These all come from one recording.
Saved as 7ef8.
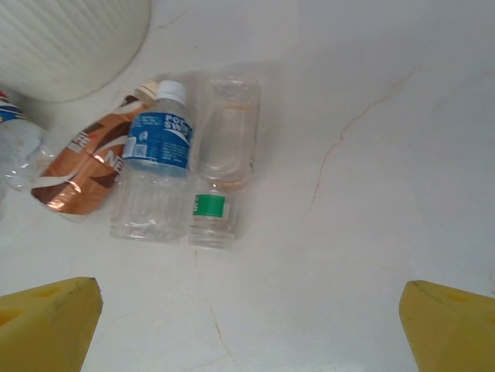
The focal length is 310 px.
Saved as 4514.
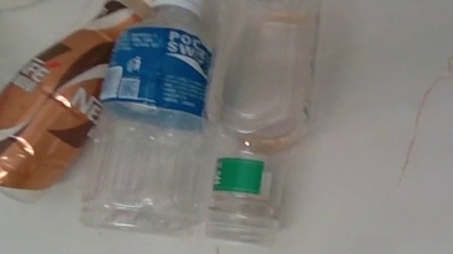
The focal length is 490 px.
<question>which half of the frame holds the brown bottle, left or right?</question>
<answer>Left</answer>
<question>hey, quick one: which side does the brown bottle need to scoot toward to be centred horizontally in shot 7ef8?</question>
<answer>Right</answer>
